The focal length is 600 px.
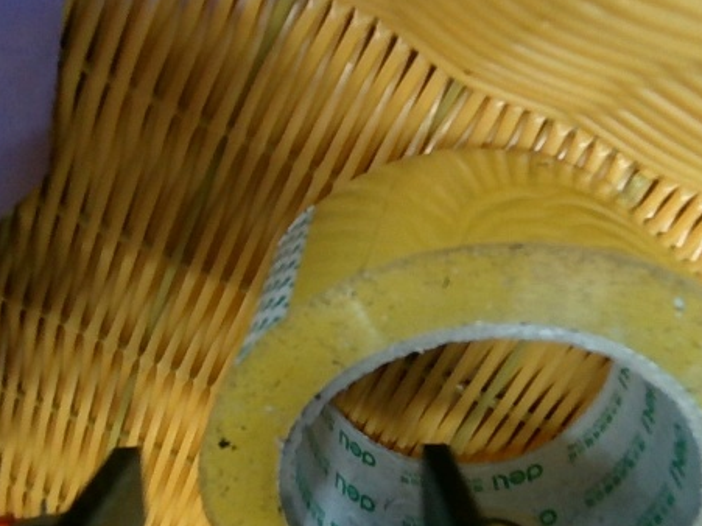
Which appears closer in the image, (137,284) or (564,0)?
(564,0)

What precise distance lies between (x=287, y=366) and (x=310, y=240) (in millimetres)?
28

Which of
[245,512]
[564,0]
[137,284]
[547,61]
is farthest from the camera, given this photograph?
[137,284]

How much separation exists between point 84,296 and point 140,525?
6.1 centimetres

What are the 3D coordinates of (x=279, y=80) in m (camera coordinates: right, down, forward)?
(-0.016, -0.040, 0.129)

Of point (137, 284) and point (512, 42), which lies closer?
point (512, 42)

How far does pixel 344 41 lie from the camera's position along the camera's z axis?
4.85 inches

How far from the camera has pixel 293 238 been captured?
0.438 ft

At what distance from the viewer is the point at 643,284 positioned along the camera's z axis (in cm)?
9.3

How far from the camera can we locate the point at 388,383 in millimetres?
166

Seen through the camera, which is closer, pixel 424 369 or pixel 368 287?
pixel 368 287

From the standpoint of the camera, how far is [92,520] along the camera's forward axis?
0.12m

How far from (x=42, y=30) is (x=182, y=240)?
0.06m

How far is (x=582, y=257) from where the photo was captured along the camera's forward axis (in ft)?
0.30

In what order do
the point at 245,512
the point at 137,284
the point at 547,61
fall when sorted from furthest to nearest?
the point at 137,284
the point at 245,512
the point at 547,61

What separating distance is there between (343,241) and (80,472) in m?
0.13

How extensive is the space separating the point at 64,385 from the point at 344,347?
0.360ft

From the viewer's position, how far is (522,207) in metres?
0.11

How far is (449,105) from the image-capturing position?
130 mm

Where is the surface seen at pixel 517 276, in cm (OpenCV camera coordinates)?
(2.5, 0.2, 9.3)

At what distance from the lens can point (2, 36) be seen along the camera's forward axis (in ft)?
0.32

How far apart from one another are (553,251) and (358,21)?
62 millimetres

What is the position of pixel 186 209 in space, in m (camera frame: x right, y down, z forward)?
(-0.040, -0.013, 0.146)
